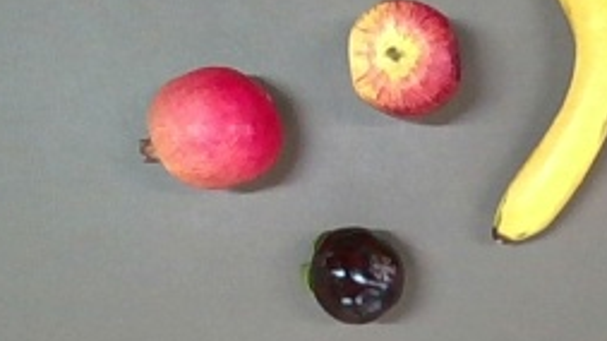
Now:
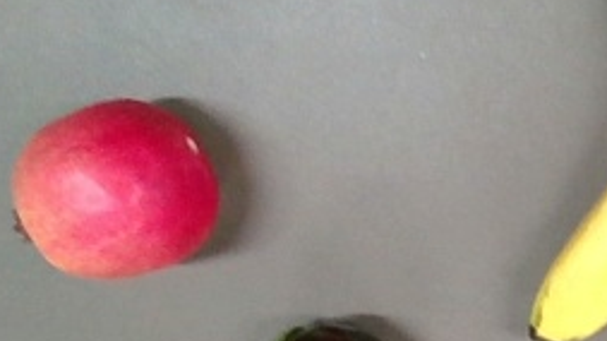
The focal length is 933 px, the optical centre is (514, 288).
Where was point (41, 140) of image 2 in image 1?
[174, 84]
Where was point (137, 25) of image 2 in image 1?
[232, 25]
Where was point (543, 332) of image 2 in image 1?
[502, 230]
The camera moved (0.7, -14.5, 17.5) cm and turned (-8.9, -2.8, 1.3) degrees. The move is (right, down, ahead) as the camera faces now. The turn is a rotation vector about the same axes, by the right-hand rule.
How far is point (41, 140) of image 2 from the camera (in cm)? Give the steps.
Same point in image 1: (174, 84)
Lens distortion: small
With the camera's turn undone = (174, 84) rotated by (8.9, 2.8, -1.3) degrees = (204, -62)
Disparity in y = -62 - 140 = -202 px
Pixels from centre = -62 - 288 = -350 px
Depth = (focal length · move down - pixels from centre · move ahead) / disparity = (933 · (-14.5) - (-350) · 17.5) / (-202) = (-13528.5 - (-6125)) / (-202) = -7403.5 / (-202) = 36.7 cm
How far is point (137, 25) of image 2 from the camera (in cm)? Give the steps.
Same point in image 1: (232, 25)
Lens distortion: small
With the camera's turn undone = (232, 25) rotated by (8.9, 2.8, -1.3) degrees = (259, -129)
Disparity in y = -129 - 25 = -154 px
Pixels from centre = -129 - 288 = -417 px
Depth = (focal length · move down - pixels from centre · move ahead) / disparity = (933 · (-14.5) - (-417) · 17.5) / (-154) = (-13528.5 - (-7297.5)) / (-154) = -6231 / (-154) = 40.5 cm
